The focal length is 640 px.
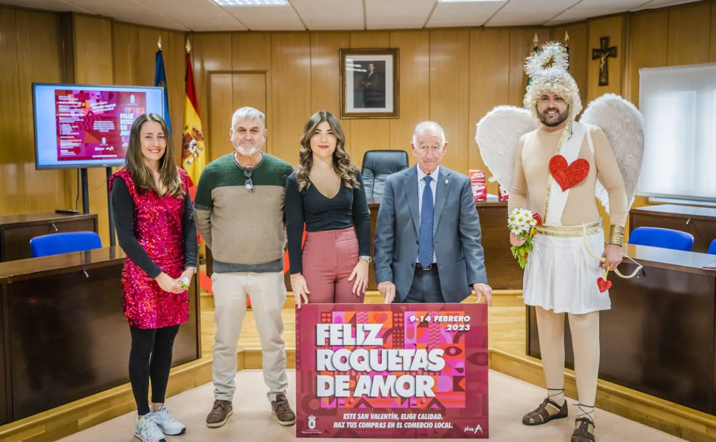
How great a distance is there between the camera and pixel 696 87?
20.1 ft

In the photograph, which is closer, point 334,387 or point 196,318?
point 334,387

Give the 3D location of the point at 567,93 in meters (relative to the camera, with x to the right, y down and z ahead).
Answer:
(0.93, -0.57, 2.84)

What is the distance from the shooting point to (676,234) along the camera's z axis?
12.5ft

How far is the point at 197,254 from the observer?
2.98 metres

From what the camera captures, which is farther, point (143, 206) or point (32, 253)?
point (32, 253)

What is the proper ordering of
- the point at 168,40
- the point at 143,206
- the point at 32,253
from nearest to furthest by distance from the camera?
the point at 143,206 < the point at 32,253 < the point at 168,40

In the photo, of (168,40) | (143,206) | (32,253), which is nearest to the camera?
(143,206)

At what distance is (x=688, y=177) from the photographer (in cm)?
627

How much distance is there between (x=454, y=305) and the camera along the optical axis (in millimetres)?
2727

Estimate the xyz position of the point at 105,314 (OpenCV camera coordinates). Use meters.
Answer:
(-1.33, 0.49, 3.38)

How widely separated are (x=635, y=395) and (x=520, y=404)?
0.58 meters

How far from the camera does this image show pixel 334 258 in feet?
9.25

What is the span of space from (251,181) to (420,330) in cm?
101

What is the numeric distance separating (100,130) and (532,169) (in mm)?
4225

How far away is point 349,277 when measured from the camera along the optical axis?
2.86 m

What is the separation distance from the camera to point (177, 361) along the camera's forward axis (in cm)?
374

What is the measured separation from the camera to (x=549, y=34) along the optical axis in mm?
7410

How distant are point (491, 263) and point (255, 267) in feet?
9.68

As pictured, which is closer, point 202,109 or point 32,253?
point 32,253

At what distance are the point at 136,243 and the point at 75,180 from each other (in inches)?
165

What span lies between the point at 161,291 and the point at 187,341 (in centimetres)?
108

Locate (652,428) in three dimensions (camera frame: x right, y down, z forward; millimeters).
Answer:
(1438, 1013, 3125)
